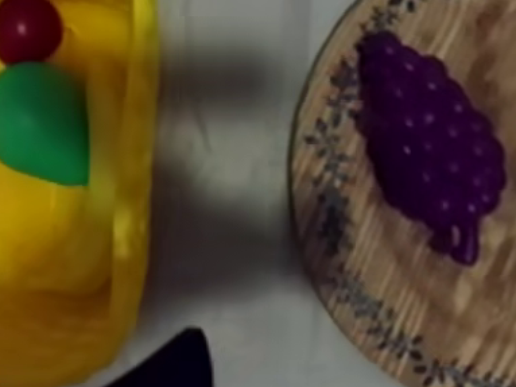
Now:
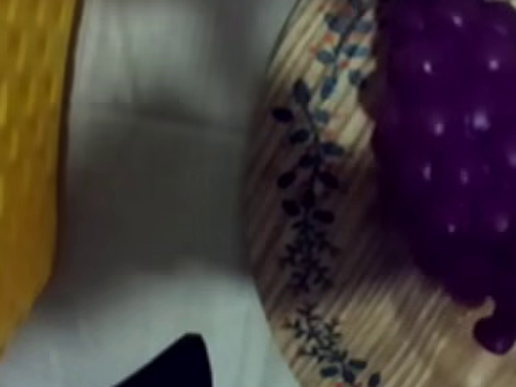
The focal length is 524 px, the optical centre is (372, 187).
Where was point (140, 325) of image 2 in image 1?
[219, 311]
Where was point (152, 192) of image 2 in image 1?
[229, 202]
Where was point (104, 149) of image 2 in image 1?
[190, 176]
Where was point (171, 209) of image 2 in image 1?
[243, 213]
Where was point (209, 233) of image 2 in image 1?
[272, 226]
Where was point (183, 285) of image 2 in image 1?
[254, 269]
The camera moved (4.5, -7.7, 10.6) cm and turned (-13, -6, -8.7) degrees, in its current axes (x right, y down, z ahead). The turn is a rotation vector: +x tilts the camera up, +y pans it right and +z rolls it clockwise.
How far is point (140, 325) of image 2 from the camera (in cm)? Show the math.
In image 1: (219, 311)
Lens distortion: too large to triangulate
Depth ~ 23.5 cm
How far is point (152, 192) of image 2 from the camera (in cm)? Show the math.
In image 1: (229, 202)
Lens distortion: too large to triangulate
Depth ~ 21.5 cm
